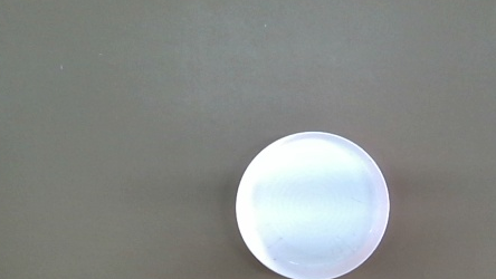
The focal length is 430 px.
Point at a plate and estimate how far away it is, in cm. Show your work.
Position in the image: (313, 195)
Opposite edges: (236, 206), (389, 206)
Size in the image = 389 - 236 = 153 px
Actual size ~ 18.6 cm
Distance from the camera = focal length * actual size / size in the image = 430 * 18.6 / 153 = 52.3 cm
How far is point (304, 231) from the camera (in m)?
0.544
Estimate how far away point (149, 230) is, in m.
0.542
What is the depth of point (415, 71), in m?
0.510
